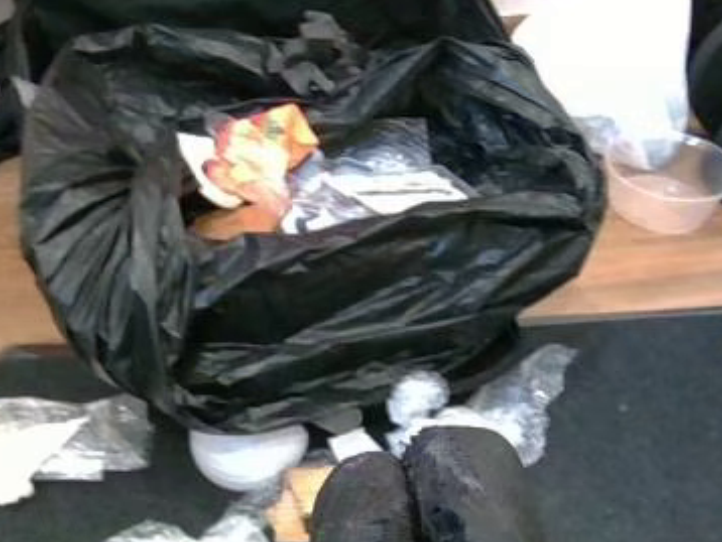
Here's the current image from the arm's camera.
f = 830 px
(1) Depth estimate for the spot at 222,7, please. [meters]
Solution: 0.861 m
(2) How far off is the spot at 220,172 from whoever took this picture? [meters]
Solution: 0.795 m
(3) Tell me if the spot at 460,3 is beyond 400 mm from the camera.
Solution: yes
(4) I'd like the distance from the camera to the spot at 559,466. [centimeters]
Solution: 72.3 cm
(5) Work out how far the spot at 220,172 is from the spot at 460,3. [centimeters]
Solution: 31.1 cm
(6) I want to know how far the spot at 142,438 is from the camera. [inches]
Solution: 28.3 in
